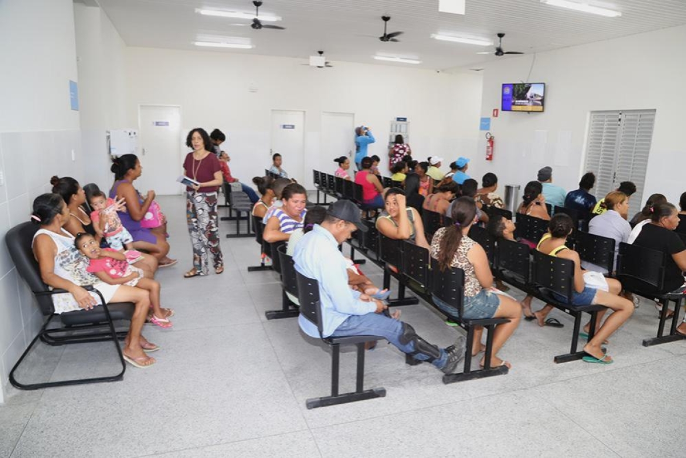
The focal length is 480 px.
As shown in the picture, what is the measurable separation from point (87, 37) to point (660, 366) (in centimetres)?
775

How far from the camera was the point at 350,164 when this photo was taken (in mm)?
13195

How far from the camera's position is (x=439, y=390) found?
304 centimetres

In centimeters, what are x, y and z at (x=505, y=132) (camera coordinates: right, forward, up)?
(368, 1084, 219)

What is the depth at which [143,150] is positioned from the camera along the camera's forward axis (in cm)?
1144

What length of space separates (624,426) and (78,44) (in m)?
7.56

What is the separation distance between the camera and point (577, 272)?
10.7ft

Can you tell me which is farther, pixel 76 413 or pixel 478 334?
pixel 478 334

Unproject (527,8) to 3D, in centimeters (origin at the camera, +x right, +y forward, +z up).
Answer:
(254, 656, 304)

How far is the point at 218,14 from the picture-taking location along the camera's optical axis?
7449mm

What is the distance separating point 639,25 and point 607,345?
19.4ft

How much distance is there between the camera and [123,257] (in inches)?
133

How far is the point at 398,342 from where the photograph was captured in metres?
2.90

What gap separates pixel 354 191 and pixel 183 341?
5050 millimetres

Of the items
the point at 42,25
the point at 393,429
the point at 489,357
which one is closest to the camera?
the point at 393,429

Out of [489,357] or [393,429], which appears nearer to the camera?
[393,429]

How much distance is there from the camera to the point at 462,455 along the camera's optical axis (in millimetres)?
2428

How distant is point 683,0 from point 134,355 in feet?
23.7

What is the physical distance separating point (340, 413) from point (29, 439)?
5.33 feet

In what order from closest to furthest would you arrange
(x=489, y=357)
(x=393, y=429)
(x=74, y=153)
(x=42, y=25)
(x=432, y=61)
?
(x=393, y=429)
(x=489, y=357)
(x=42, y=25)
(x=74, y=153)
(x=432, y=61)

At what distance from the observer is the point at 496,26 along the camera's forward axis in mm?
7699

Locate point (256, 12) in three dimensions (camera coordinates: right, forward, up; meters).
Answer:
(-1.31, 7.28, 3.31)

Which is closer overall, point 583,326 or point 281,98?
point 583,326
